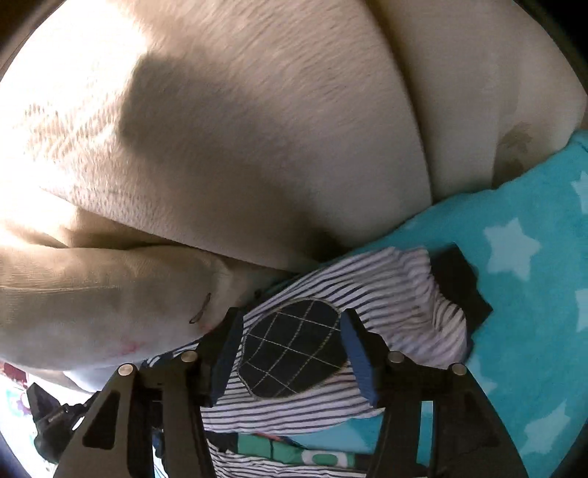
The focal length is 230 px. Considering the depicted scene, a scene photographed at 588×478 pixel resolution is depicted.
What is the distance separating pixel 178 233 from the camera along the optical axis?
0.109m

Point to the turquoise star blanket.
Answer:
(522, 257)

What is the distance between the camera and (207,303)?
16.5cm

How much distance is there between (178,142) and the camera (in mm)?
72

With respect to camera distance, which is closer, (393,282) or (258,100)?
(258,100)

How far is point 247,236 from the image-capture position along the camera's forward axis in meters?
0.136

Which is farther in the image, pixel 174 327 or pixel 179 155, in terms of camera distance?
pixel 174 327

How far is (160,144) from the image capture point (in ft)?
0.226

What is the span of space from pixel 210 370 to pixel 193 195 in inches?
2.96

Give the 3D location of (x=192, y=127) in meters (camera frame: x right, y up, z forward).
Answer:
(-0.036, 0.046, 0.068)

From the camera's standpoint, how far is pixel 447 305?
13.1 centimetres

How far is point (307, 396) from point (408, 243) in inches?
5.79

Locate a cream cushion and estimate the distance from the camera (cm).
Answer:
(239, 129), 7.4 cm

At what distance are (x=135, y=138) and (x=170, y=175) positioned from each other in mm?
24

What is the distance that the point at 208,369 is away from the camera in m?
0.069

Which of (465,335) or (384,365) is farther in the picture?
(465,335)

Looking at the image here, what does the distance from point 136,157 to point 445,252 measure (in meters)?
0.199

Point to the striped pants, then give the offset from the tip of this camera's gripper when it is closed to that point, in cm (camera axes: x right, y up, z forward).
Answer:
(386, 279), offset (7.3, 1.5, 3.3)

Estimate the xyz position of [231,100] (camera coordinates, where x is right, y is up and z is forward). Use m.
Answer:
(-0.020, 0.052, 0.063)

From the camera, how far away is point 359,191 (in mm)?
123
